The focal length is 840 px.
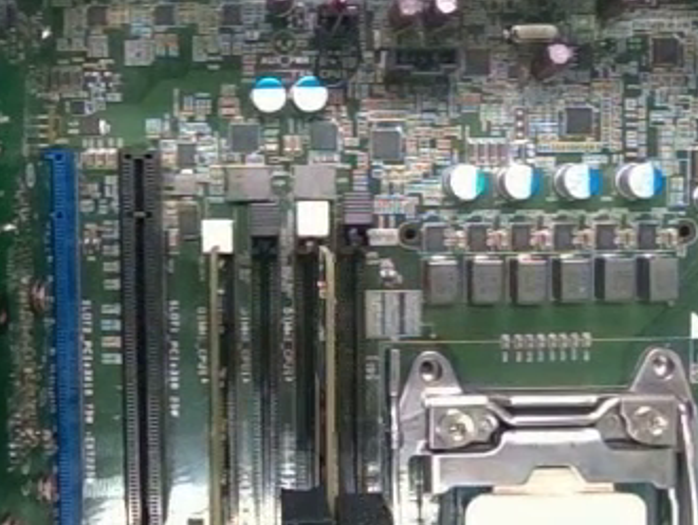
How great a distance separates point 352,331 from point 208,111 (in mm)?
62

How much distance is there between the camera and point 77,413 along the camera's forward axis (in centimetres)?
19.6

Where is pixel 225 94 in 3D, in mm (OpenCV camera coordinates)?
(-29, -40, 194)

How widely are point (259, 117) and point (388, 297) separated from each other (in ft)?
0.172

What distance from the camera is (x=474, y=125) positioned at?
0.201 m

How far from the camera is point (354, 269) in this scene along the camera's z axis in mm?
199

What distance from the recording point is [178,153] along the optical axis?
0.639ft

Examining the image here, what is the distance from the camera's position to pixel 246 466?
20.1cm

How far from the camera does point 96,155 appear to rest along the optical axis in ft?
0.633

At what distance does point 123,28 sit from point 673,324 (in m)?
0.149

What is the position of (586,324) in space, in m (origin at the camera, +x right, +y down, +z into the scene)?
(0.057, 0.015, 0.208)

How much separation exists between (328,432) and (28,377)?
0.071 metres

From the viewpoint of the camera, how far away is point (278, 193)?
7.73 inches

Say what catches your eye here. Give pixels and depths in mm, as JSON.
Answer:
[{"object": "square CPU socket", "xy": [548, 521], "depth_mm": 204}]

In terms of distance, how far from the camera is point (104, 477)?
0.200 meters
